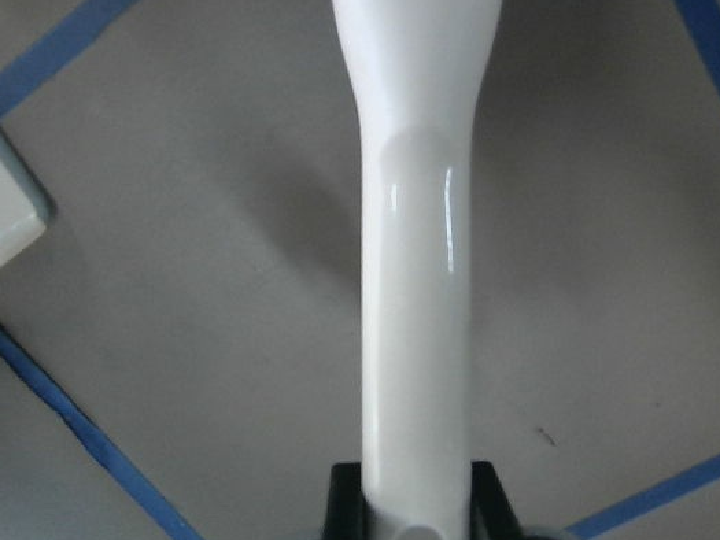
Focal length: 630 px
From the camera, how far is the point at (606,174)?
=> 18.9 cm
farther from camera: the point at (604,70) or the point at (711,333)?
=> the point at (711,333)
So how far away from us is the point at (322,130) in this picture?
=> 18.7 cm
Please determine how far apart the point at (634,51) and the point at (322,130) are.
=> 9.1 cm
